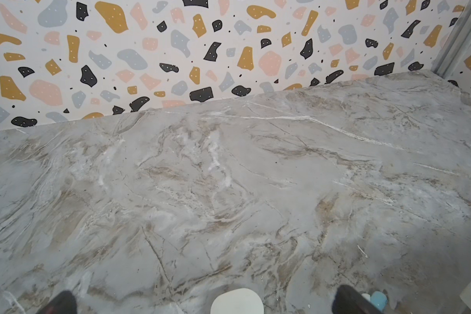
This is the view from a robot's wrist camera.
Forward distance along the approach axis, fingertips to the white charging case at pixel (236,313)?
115 mm more.
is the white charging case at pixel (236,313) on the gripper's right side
yes
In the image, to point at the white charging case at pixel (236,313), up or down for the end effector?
Down, in the image.
